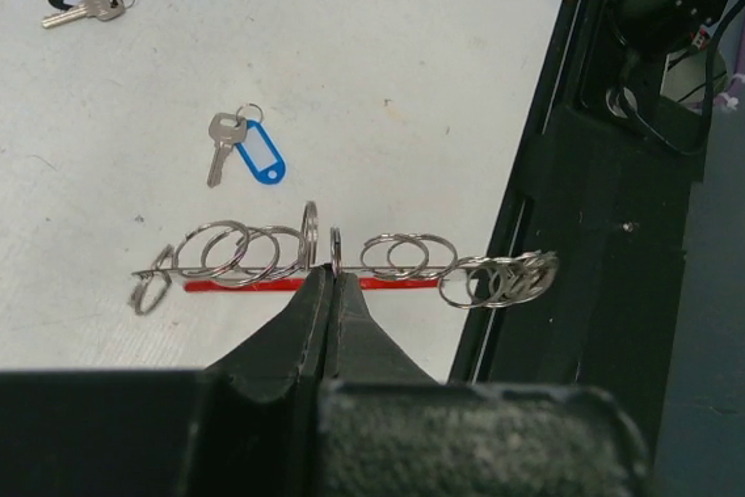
Say the depth of the blue-tagged key at (264, 159).
Depth: 34.5 centimetres.
the blue-tagged key at (264, 159), width
About 2.2 centimetres.
So how long's the blue-tagged key at (264, 159)?
4.0 centimetres.
